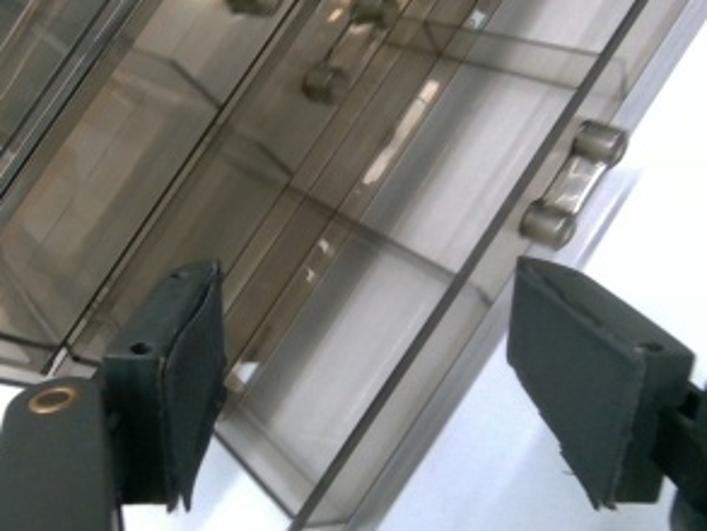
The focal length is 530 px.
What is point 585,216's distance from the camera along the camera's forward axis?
0.507 feet

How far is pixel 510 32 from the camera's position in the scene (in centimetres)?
18.8

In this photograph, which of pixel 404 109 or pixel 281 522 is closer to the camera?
pixel 281 522

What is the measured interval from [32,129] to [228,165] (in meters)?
0.05

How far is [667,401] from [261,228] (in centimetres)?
11.2

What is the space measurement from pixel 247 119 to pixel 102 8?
4.2 cm

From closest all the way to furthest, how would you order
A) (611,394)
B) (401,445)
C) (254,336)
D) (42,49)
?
(611,394)
(42,49)
(401,445)
(254,336)

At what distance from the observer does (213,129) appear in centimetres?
12.9

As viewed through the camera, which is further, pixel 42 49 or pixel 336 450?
pixel 336 450

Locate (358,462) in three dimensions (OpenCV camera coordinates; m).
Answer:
(0.001, 0.058, 0.155)

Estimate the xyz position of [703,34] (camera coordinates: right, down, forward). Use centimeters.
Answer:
(10.1, -6.7, 15.9)

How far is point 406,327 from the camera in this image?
16.5cm

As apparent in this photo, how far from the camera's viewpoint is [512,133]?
6.83 inches

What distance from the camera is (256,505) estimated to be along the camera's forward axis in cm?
16.5

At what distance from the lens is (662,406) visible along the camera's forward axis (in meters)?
0.07

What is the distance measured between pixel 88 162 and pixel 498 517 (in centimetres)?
13.1

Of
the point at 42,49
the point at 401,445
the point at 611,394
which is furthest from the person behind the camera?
the point at 401,445

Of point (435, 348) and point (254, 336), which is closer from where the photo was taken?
point (435, 348)

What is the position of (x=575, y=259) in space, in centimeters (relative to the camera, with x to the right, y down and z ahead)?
(6.1, -0.2, 15.1)

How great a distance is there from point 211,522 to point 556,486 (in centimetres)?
10.8

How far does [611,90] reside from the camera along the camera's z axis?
16.1 cm

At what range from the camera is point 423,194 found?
7.07 inches

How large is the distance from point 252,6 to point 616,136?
99 mm
